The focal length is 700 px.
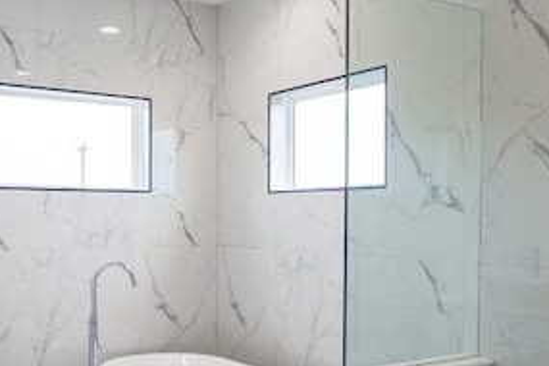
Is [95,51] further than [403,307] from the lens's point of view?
Yes

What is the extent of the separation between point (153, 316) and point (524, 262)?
7.42 ft

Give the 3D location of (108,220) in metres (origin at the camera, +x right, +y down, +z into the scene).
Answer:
(-0.98, 0.22, 4.06)

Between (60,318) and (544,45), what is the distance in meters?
2.72

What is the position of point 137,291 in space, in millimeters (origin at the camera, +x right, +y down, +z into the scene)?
(-827, 658, 4157)

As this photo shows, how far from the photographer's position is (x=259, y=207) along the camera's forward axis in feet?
13.8

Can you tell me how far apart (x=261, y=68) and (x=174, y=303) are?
1.52 m

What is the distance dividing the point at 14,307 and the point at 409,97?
2.31 metres

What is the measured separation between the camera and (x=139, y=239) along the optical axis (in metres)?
4.18

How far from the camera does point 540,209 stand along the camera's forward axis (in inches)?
108

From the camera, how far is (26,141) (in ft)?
12.8

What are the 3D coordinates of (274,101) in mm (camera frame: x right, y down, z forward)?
(-14, -468, 4186)

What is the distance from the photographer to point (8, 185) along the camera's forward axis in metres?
3.74

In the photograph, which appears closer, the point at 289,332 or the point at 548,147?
the point at 548,147

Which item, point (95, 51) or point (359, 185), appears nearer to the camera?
point (359, 185)

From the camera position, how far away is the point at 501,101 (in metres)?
2.92

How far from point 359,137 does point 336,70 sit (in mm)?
1061

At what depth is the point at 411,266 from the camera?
2.83 metres

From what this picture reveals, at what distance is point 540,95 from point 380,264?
84 cm

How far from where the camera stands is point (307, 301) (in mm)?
3865

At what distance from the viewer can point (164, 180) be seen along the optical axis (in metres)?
4.34
